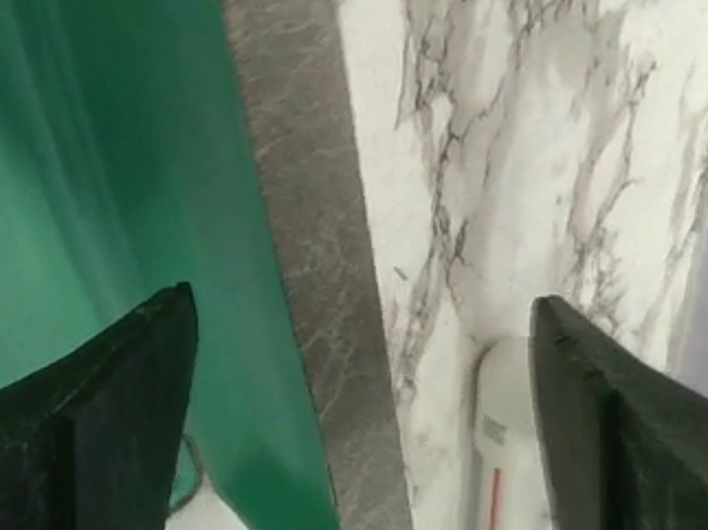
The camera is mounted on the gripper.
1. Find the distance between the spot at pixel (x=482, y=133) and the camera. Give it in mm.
281
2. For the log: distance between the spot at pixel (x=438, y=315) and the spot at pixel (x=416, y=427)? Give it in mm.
48
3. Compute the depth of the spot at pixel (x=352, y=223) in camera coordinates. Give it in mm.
123
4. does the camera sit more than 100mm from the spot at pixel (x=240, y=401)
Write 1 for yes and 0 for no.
1
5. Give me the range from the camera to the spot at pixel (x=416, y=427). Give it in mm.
327
